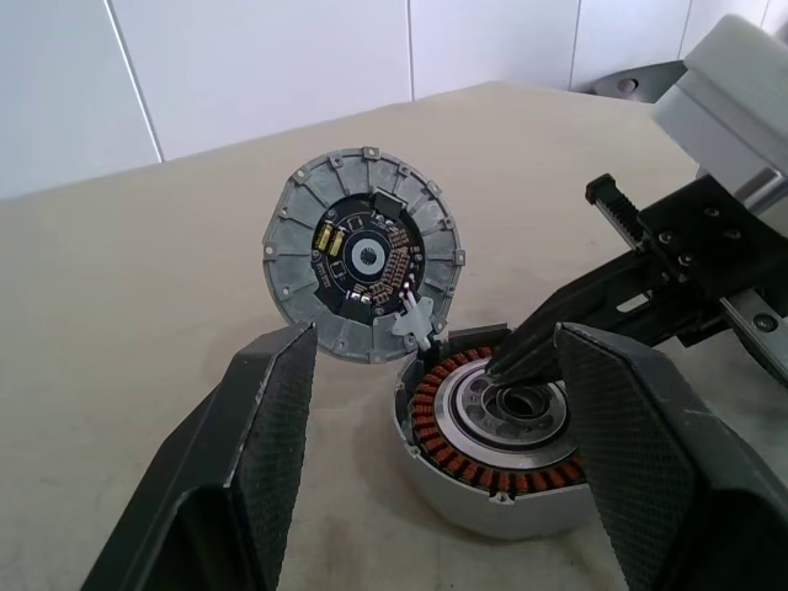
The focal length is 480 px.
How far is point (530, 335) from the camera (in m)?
0.177
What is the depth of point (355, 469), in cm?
17.9
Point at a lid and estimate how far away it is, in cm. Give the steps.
Location: (365, 257)
Edge pixels: (330, 354), (396, 157)
Apparent span = √((396 - 330)² + (354 - 157)²) = 208 px
True span ≈ 7.7 cm
Distance = focal length × true span / apparent span = 480 × 7.7 / 208 = 17.8 cm
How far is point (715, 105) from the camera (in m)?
0.117
